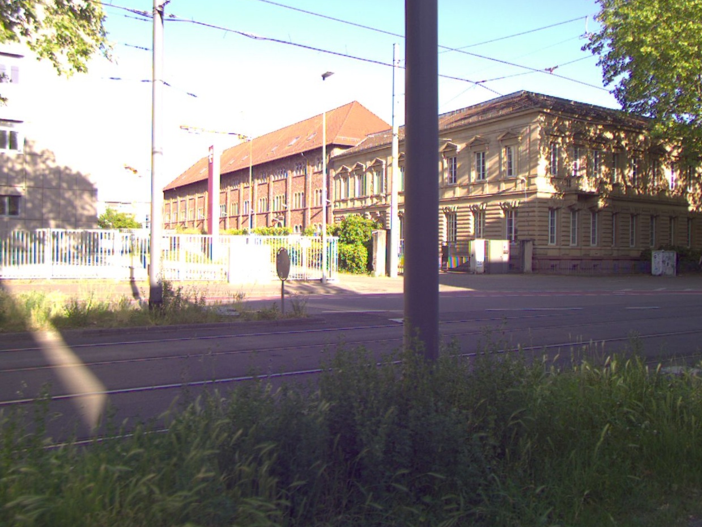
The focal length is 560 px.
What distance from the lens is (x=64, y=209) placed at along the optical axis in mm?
40276

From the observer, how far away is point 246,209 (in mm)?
73247

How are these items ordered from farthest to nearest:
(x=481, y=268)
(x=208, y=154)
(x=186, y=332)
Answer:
(x=481, y=268)
(x=208, y=154)
(x=186, y=332)

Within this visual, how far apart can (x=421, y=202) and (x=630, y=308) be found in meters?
13.2

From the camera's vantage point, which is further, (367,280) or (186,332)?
(367,280)

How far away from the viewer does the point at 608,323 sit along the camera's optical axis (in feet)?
39.7

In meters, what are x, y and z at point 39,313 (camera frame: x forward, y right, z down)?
(9.08, -5.32, 0.82)

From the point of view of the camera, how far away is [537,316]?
43.2 ft

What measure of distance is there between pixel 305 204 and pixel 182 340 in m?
52.1

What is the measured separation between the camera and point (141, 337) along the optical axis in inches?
351

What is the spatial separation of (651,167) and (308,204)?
31.4 metres

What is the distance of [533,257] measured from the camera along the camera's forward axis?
3674 centimetres

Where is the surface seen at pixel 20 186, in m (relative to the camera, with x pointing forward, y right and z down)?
(38.50, -24.22, -5.35)

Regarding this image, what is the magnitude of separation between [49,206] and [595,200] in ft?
129

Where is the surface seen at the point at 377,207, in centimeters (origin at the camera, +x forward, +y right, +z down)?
(5020, 226, -478)

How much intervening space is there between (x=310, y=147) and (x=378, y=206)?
46.2 feet

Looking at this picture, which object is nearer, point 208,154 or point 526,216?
point 208,154

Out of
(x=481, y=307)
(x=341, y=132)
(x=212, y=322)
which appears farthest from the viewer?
(x=341, y=132)

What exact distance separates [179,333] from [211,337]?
2.08 ft

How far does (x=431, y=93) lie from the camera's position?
13.2 ft

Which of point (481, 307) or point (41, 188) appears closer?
point (481, 307)

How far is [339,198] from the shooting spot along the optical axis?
55234 mm

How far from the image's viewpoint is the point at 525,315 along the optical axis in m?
13.3
